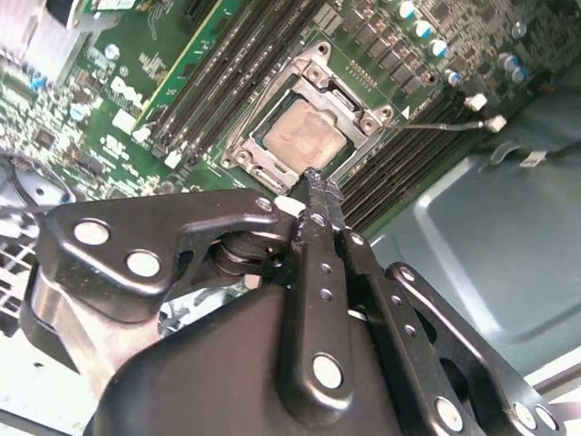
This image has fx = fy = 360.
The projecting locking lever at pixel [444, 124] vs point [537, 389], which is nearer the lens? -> Point [537, 389] is the nearer one.
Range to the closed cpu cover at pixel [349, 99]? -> That's 22.2cm.
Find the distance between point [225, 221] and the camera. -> Point [225, 221] sits about 9.6cm away.
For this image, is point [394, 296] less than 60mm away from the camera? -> No.
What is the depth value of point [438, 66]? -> I'd say 21.4cm.
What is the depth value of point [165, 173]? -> It's about 25.1cm away.
